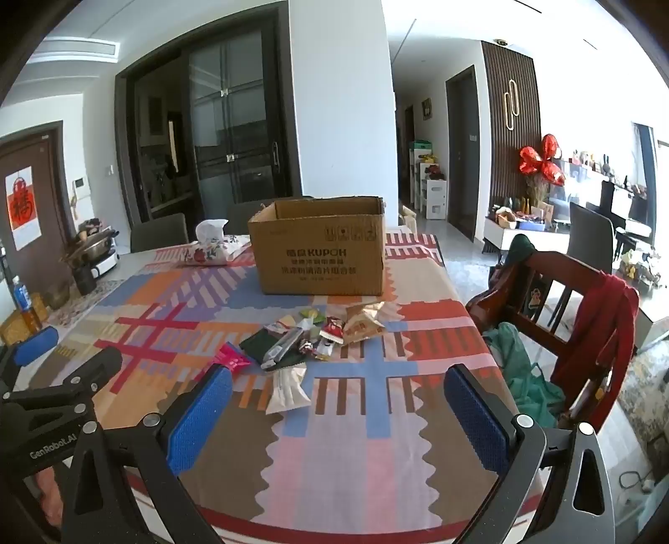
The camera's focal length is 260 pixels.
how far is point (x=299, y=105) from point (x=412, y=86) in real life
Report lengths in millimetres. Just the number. 3601
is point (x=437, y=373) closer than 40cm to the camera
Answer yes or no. Yes
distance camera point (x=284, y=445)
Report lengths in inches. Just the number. 8.9
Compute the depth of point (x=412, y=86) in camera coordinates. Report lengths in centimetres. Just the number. 338.2
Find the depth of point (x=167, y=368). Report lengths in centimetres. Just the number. 32.0
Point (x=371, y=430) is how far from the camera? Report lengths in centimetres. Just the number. 23.7
